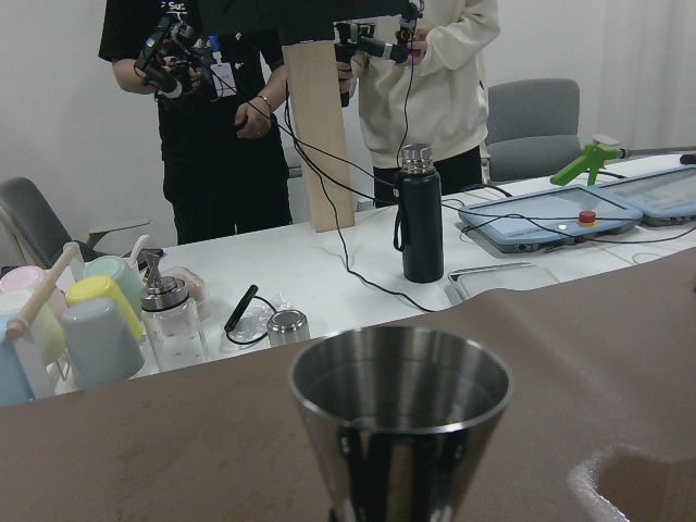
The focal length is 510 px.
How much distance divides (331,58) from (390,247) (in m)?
0.40

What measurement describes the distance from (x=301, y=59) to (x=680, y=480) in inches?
36.12

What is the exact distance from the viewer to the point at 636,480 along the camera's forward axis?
34.3 centimetres

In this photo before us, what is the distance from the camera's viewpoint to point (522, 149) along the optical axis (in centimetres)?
224.7

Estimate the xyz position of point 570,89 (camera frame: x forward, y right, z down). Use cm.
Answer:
(220.6, 96.8, -76.1)

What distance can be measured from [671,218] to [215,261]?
2.945 ft

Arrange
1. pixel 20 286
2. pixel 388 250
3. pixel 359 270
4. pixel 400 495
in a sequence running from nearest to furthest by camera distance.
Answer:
pixel 400 495 → pixel 20 286 → pixel 359 270 → pixel 388 250

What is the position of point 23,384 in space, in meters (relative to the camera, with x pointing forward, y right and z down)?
(0.532, -0.344, 0.127)

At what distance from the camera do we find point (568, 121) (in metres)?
2.26

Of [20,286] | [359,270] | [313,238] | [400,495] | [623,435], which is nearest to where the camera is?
[400,495]

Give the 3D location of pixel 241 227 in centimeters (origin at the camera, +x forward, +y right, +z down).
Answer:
(154.8, -32.6, -11.1)

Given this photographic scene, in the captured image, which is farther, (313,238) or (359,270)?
(313,238)

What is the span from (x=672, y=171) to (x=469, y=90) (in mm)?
533

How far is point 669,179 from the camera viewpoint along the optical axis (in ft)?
3.70

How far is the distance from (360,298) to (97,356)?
42.1 cm

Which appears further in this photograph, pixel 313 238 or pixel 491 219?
pixel 313 238

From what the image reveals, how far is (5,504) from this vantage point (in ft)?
1.25

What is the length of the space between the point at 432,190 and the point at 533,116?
169.5cm

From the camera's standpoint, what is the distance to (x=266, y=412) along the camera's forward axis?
446 millimetres

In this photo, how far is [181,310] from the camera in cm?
55.9

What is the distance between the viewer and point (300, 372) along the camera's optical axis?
0.20 metres

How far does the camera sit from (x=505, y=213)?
3.414 ft
